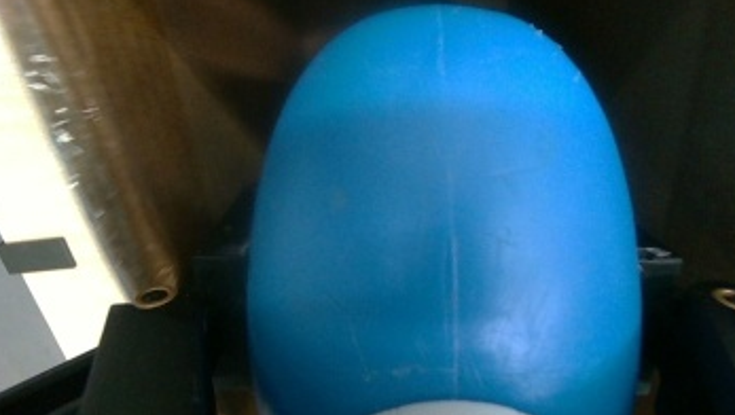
<question>What is the distance between the camera and point (651, 214)? Give it in cm.</question>
<answer>About 9.8 cm</answer>
<question>Looking at this photo, is point (9, 125) farther from the camera than point (140, 9)?</question>
<answer>Yes</answer>
<question>is point (731, 344) more distant from the lens than point (185, 161)</question>
<answer>No</answer>
<question>Tell me the distance between point (126, 102) and point (200, 208). Give it in cm.</question>
<answer>About 2.0 cm</answer>
<question>Straight-line distance, point (651, 214) to point (9, 125)? Give it in cm.</question>
<answer>About 29.3 cm</answer>
